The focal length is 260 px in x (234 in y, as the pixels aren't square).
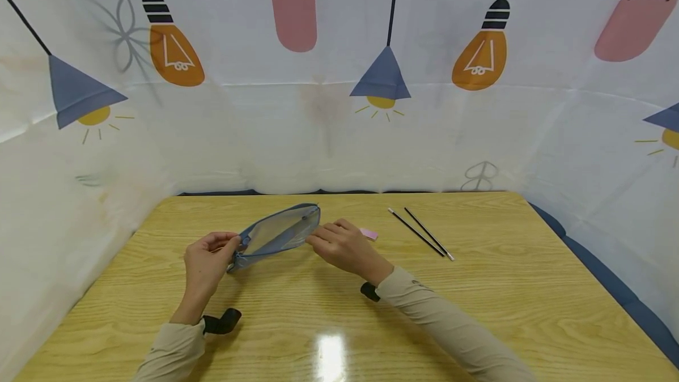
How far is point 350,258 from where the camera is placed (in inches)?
15.84

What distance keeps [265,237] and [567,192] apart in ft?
2.362

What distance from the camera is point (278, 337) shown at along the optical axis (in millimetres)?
439

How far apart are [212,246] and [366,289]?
28.1 centimetres

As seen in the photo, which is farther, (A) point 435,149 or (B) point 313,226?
(A) point 435,149

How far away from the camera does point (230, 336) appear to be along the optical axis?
44.1 cm

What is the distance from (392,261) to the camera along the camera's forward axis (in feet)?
1.815

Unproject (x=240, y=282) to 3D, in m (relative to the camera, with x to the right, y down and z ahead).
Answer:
(-0.195, 0.201, 0.521)

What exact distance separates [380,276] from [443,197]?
0.417 m

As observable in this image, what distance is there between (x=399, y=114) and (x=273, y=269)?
467 mm

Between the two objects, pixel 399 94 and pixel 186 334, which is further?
pixel 399 94

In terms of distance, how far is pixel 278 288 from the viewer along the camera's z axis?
512 mm

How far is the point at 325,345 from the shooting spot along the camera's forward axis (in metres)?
0.426

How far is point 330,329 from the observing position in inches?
17.60

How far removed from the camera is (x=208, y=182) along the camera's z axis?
0.729 meters

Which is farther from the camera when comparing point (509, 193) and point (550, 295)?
point (509, 193)

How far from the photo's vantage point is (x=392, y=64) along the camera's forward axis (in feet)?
1.673

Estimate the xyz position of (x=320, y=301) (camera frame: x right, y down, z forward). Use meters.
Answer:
(-0.036, 0.231, 0.492)

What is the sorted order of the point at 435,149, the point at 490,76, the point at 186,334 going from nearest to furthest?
the point at 186,334
the point at 490,76
the point at 435,149

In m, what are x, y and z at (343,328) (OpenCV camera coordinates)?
(0.008, 0.262, 0.447)

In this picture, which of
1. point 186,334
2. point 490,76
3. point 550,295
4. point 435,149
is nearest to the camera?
point 186,334

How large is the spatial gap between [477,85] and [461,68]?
2.27 inches

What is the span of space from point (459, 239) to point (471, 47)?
45.0 centimetres
